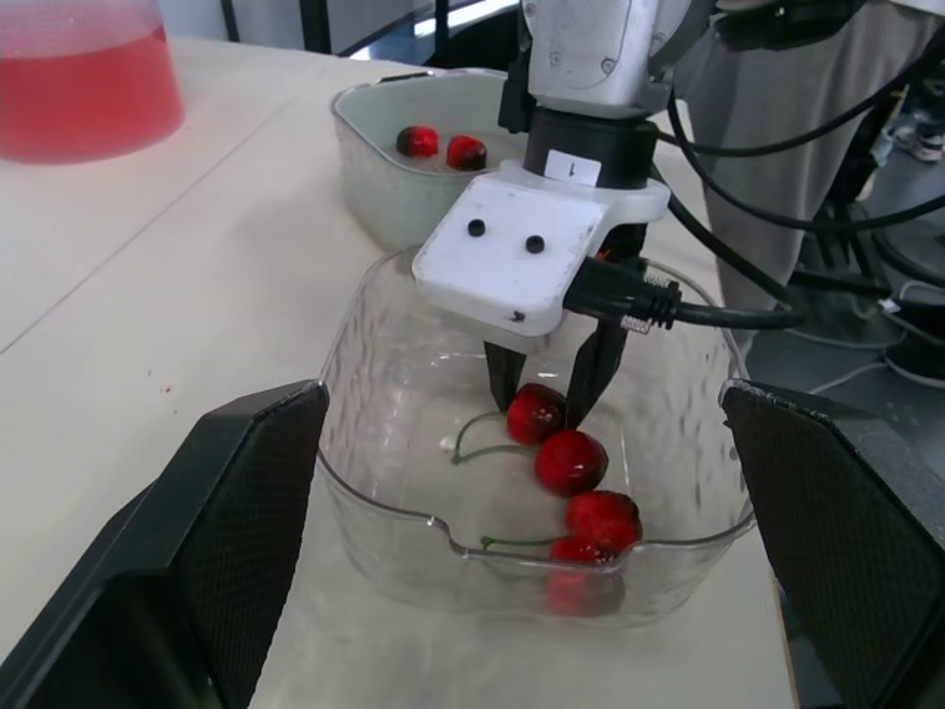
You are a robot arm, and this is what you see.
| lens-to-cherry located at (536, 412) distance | 27.1 cm. |
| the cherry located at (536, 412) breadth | 2.6 cm. |
